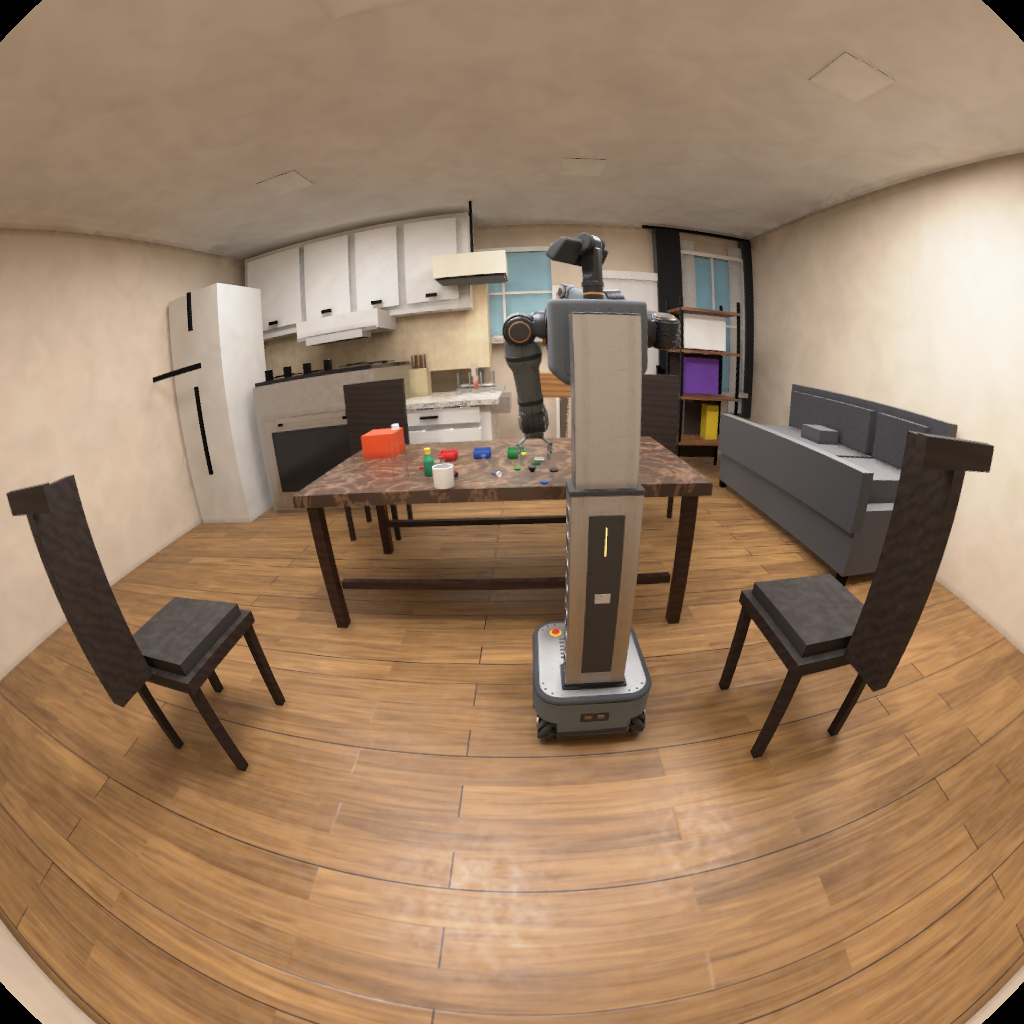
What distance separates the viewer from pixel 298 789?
1.120m

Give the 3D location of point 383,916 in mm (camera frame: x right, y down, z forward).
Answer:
(-354, 1116, 730)

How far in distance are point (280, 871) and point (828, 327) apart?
5.256 metres

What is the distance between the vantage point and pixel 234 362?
321.6cm

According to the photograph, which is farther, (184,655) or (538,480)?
(538,480)

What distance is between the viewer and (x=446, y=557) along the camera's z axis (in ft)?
9.226

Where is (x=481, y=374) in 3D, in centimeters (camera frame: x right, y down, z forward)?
(-34.1, -153.8, 450.8)

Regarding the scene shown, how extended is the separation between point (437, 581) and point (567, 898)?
1501 millimetres

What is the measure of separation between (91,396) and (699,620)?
4.666 meters

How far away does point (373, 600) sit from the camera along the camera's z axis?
7.614ft

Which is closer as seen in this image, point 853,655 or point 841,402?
point 853,655

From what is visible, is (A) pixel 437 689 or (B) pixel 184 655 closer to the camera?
(B) pixel 184 655

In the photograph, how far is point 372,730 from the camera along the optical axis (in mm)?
1424

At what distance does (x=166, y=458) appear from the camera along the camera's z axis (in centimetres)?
310.0

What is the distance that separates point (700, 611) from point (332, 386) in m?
3.344

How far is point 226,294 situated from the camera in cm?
292.0

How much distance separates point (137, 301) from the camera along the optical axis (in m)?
2.402

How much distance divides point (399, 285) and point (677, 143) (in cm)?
309.0

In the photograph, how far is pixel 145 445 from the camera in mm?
2801

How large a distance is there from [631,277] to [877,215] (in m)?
2.968

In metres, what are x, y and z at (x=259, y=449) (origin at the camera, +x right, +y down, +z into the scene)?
(-2.604, -0.644, 3.751)

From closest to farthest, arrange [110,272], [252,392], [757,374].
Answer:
[110,272]
[252,392]
[757,374]

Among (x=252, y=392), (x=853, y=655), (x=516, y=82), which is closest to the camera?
(x=853, y=655)
